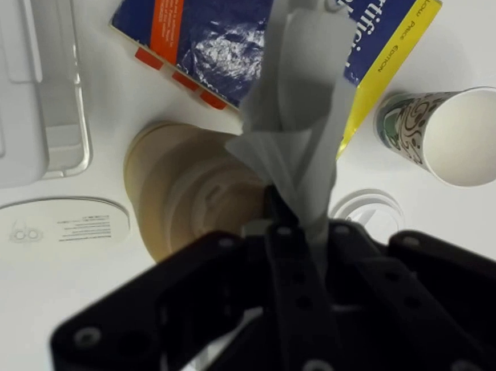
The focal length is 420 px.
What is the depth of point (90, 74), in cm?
39.9
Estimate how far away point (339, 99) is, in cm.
14.0
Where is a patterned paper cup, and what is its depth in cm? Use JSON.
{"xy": [475, 138], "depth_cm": 35.5}
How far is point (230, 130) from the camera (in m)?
0.43
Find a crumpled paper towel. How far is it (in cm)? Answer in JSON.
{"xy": [298, 80], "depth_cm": 14.6}
